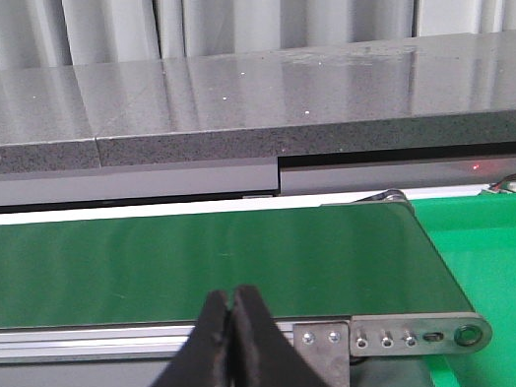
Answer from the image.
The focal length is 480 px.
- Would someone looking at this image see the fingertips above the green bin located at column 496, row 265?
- no
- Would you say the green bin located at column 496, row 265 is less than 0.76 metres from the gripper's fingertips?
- yes
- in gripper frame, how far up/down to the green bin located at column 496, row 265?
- down: 0.140 metres
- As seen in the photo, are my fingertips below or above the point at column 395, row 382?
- above
